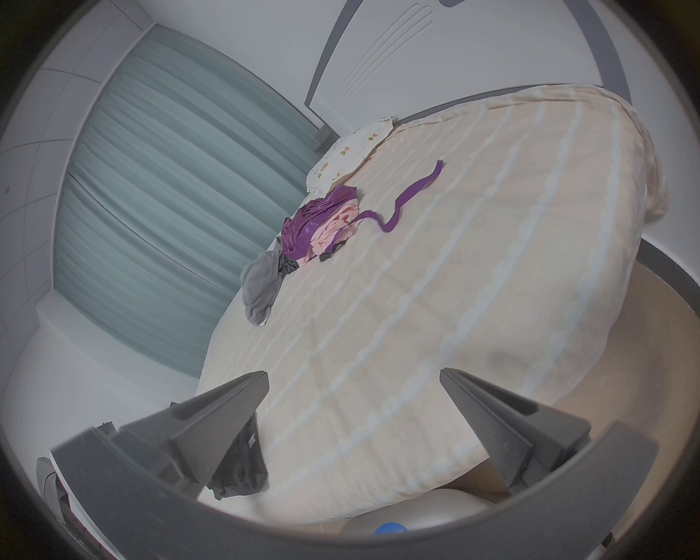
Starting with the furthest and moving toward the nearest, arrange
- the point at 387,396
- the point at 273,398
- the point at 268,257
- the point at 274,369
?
the point at 268,257 > the point at 274,369 > the point at 273,398 > the point at 387,396

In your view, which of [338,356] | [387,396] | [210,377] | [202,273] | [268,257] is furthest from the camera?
[202,273]

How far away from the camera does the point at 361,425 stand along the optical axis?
0.575 ft

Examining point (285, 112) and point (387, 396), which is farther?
point (285, 112)

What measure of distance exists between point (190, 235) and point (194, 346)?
4.486 ft

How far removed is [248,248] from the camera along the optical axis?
1.597 metres

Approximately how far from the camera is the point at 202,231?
1.378 m

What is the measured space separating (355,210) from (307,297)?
9.42 inches

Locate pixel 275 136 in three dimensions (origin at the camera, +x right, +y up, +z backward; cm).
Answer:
(-60.1, 116.1, -124.7)

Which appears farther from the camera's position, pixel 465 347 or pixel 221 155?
pixel 221 155

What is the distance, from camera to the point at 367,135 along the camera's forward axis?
2.172 ft

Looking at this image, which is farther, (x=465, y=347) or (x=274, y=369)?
(x=274, y=369)

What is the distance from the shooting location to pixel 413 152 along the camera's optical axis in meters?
0.428

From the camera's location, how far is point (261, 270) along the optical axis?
59.3cm

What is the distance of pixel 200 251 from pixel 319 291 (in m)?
1.693

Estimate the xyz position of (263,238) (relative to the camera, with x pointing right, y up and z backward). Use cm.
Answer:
(-78.0, 37.7, -160.4)

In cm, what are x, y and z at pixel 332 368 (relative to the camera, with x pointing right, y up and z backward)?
(-2.4, -12.4, -25.3)

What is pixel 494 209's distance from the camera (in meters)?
0.187

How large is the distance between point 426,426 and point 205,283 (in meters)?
2.078

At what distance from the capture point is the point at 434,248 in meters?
0.232

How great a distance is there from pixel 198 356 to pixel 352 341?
8.756ft

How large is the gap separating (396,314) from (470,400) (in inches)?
6.37

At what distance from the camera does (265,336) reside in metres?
0.491
